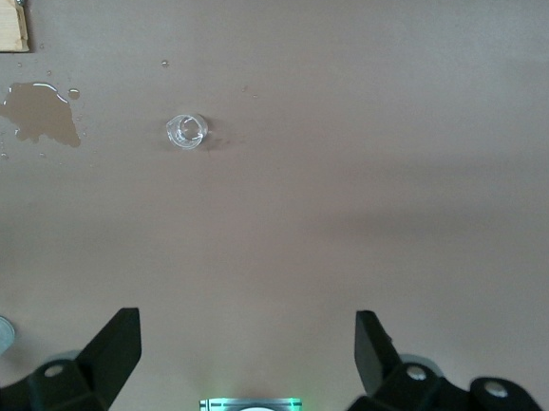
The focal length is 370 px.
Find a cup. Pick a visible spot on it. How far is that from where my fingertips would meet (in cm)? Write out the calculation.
Where the fingertips would meet: at (250, 318), depth ≈ 16.4 cm
Cup: at (185, 131), depth ≈ 57.2 cm
Forward = object depth - fingertip depth = 57.2 - 16.4 = 40.8 cm
Right of the fingertips ≈ -12.8 cm
Down from the fingertips ≈ -14.3 cm
Straight-line distance = √(forward² + right² + down²) = √(40.8² + (-12.8)² + (-14.3)²) = 45.1 cm
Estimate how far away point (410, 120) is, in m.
0.578
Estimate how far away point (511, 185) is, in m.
0.611
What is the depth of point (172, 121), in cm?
56.6
